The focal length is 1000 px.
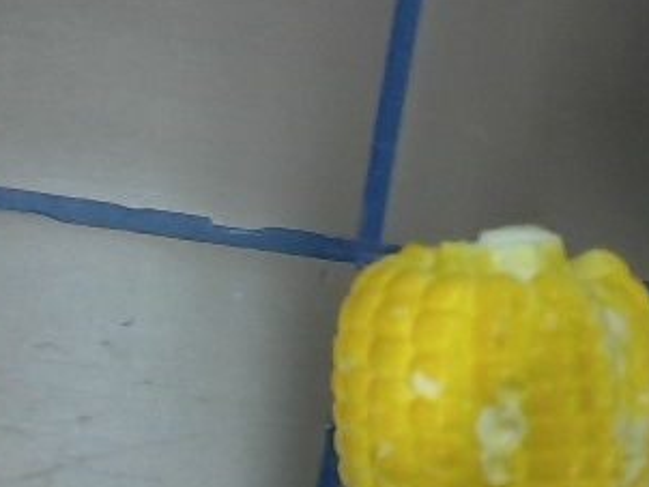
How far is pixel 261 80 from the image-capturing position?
1.256ft

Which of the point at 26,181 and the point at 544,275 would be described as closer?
the point at 544,275

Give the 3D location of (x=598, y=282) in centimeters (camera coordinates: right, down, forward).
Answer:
(4.0, 0.6, 14.4)

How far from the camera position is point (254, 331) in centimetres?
39.9

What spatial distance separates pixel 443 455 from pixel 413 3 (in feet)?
0.911

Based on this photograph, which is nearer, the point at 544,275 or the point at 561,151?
the point at 544,275

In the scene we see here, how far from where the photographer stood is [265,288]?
15.62 inches

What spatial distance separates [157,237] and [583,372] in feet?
0.909

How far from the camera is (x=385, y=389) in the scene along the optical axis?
0.444ft

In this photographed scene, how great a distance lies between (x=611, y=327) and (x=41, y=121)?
288 millimetres

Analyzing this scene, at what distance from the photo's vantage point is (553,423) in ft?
0.426

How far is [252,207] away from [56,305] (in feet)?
0.273

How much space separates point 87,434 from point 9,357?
0.042 metres

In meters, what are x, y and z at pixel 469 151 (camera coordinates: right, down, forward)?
(0.057, -0.037, 0.392)

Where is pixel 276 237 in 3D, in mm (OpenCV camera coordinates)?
(-19, -2, 393)

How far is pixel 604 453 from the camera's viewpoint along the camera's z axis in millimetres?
133

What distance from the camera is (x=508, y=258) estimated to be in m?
0.141

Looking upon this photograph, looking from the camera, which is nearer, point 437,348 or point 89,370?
point 437,348

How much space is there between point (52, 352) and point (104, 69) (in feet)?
0.362

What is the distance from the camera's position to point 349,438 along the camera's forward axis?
0.144 meters

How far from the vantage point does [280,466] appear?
16.14 inches
